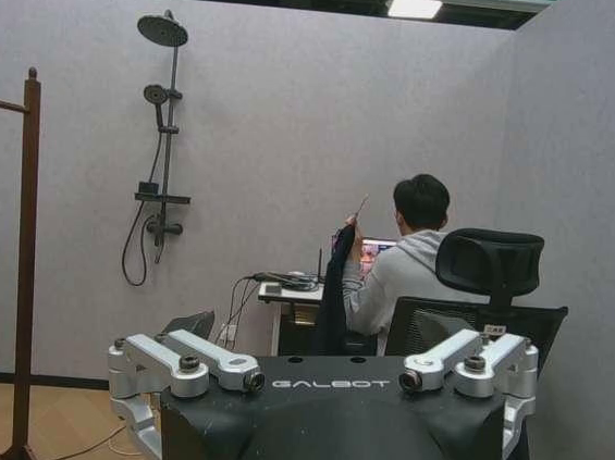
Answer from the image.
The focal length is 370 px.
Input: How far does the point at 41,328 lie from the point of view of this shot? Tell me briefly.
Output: I'd estimate 6.8 feet.
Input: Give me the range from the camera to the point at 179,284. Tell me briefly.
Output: It's roughly 7.0 feet from the lens.
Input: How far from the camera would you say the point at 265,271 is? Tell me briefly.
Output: That's 7.1 feet.
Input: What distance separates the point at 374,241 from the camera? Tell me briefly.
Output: Looks like 6.7 feet.
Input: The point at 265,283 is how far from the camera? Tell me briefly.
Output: 6.3 feet, roughly.
